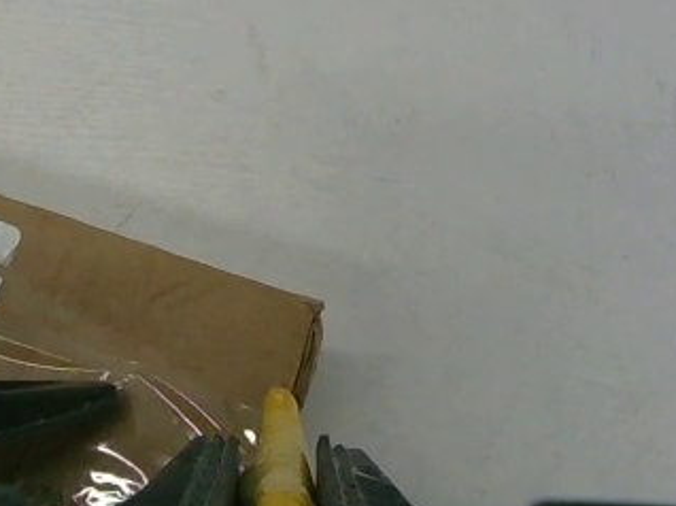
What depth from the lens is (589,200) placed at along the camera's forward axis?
0.296 m

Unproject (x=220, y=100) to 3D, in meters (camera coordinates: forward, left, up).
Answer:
(0.273, 0.039, 0.051)

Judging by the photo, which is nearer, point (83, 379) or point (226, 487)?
point (226, 487)

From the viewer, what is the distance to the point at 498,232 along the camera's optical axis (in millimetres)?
290

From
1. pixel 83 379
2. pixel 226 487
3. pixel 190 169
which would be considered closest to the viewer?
pixel 226 487

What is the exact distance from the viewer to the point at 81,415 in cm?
18.9

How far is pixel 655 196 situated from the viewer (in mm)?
301

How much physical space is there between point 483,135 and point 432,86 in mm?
24

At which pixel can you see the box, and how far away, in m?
(151, 341), 0.200 m

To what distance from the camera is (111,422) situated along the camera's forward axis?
19.6cm

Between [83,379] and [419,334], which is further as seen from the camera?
[419,334]

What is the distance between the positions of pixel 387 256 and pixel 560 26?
0.336 feet

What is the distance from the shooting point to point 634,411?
298mm

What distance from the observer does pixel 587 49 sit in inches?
11.69

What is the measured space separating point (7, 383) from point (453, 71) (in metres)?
0.178

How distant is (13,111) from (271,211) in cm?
9.0

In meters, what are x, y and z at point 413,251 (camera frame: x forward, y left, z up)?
(0.285, -0.025, 0.001)

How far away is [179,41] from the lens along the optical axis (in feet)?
0.889
